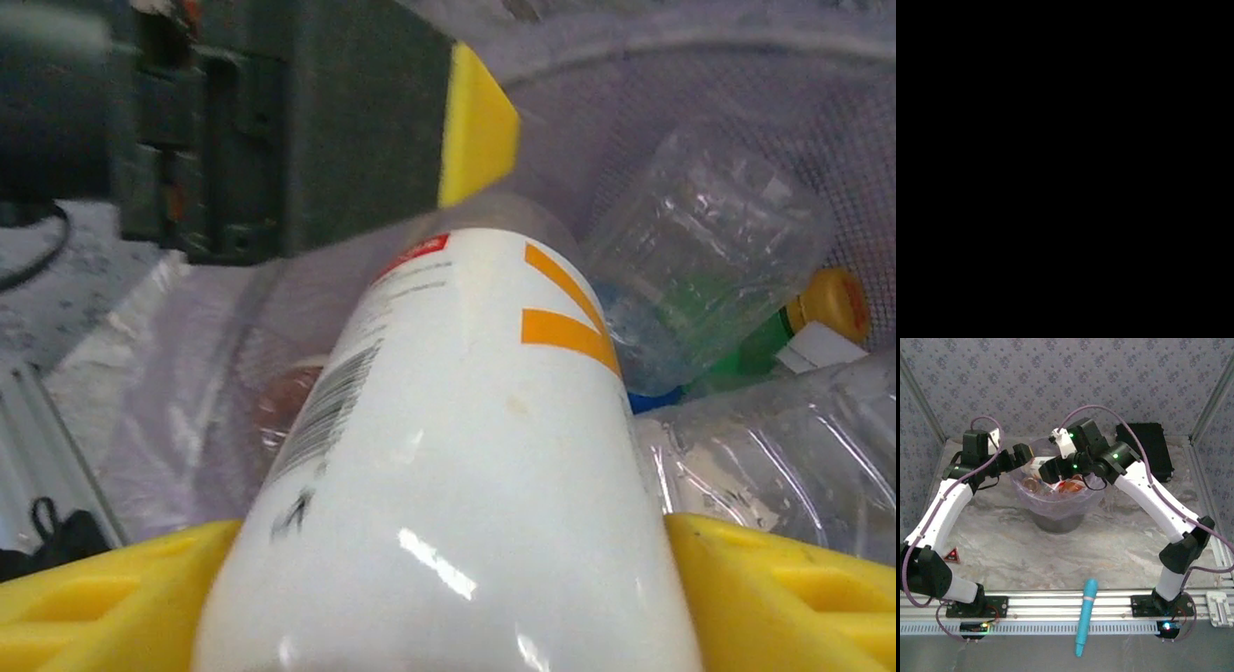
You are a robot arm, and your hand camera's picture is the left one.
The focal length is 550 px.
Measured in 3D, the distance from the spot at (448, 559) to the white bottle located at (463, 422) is 2 cm.
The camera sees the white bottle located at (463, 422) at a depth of 8 cm.
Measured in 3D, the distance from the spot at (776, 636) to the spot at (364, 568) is 5 cm.
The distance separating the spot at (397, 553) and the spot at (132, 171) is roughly 11 cm.
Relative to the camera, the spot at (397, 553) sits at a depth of 6 cm.
